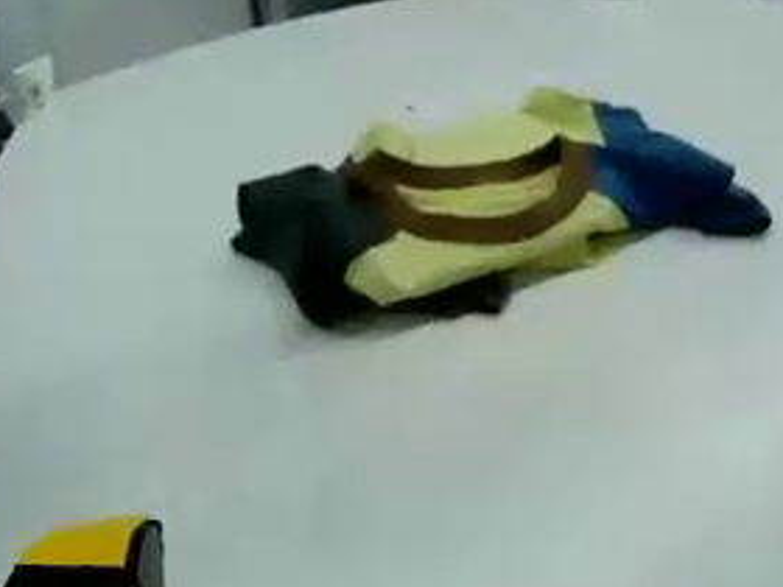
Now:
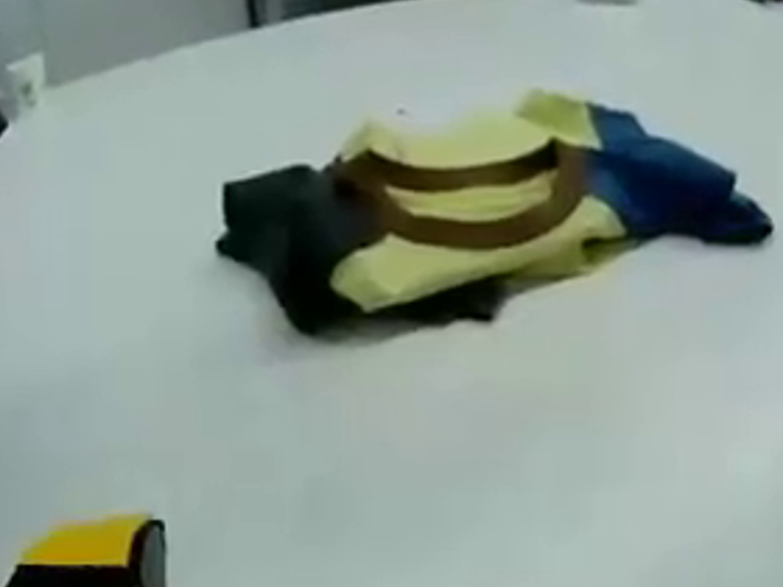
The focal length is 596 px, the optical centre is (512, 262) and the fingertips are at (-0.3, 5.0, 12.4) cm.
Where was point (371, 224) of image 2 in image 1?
[383, 221]
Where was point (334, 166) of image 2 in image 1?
[345, 166]
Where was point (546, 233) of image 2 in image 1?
[552, 227]
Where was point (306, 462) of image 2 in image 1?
[323, 452]
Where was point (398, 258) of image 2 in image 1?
[409, 254]
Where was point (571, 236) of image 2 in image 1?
[576, 230]
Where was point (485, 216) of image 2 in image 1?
[491, 212]
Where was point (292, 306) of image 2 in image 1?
[307, 301]
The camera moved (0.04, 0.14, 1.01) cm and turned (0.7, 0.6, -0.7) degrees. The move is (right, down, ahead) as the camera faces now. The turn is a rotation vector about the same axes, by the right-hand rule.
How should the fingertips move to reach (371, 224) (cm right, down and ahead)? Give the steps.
Match in image 1: (383, 221)
Lens distortion: small
Corrected for the turn = (383, 221) rotated by (-0.7, -0.6, 0.7) degrees = (377, 227)
Disparity in x = 377 − 371 = 6 px, too small to triangulate
Depth by eye ≈ 30.4 cm
Right of the camera = (x − centre x) × depth / focal length = (371 − 512) × 30.4 / 596 = -7.2 cm
Down from the camera = (y − centre y) × depth / focal length = (224 − 262) × 30.4 / 596 = -1.9 cm
Offset = (right, down, depth) − fingertips = (-7.2, -1.9, 30.4) − (-0.3, 5.0, 12.4) = (-6.9, -6.9, 18.0) cm
Between the fingers? no
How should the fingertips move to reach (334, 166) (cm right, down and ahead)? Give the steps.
Match in image 1: (345, 166)
Lens distortion: small
Corrected for the turn = (345, 166) rotated by (-0.7, -0.6, 0.7) degrees = (340, 171)
Disparity in x = 340 − 334 = 6 px, too small to triangulate
Depth by eye ≈ 32.0 cm
Right of the camera ≈ -10.0 cm
Down from the camera ≈ -5.4 cm
Offset = (right, down, depth) − fingertips = (-10.0, -5.4, 32.0) − (-0.3, 5.0, 12.4) = (-9.7, -10.4, 19.6) cm
Between the fingers? no
